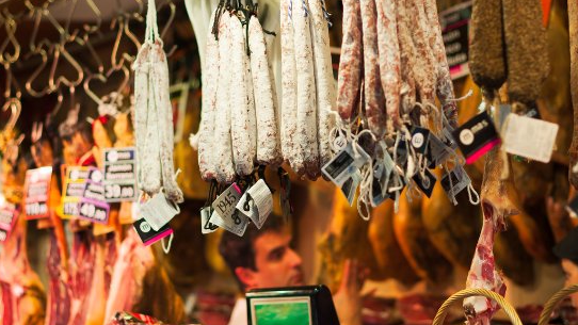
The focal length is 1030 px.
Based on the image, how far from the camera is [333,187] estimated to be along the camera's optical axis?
20.5 feet

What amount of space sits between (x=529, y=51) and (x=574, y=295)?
272cm

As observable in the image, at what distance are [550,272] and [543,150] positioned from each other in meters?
3.13

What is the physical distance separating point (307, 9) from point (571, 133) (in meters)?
2.08

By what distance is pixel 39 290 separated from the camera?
6195 mm

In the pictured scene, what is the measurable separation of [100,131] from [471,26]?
3.27 m

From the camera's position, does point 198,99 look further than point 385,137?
Yes

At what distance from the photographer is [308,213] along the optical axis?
6.64 m

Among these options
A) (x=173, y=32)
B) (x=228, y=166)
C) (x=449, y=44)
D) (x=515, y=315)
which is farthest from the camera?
(x=173, y=32)

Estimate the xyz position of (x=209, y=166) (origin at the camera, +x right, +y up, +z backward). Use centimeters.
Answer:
(-28, -1, -365)

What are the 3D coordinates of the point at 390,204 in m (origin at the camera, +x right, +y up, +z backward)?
(0.58, -0.24, -5.94)

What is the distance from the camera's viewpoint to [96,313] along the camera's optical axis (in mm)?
5715

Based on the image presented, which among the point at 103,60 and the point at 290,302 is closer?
the point at 290,302

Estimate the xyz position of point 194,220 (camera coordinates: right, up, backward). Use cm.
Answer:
(-64, -39, -703)

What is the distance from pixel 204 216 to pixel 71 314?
92.6 inches

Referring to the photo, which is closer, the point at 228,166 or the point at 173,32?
the point at 228,166

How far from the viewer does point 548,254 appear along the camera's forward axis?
213 inches

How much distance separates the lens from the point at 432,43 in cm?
315

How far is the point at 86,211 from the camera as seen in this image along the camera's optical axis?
18.0 feet

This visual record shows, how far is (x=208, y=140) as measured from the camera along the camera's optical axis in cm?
367

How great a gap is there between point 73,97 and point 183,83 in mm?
852

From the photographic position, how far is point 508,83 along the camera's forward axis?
2789mm

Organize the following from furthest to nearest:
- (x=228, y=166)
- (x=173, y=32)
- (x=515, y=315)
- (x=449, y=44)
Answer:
(x=173, y=32), (x=449, y=44), (x=228, y=166), (x=515, y=315)
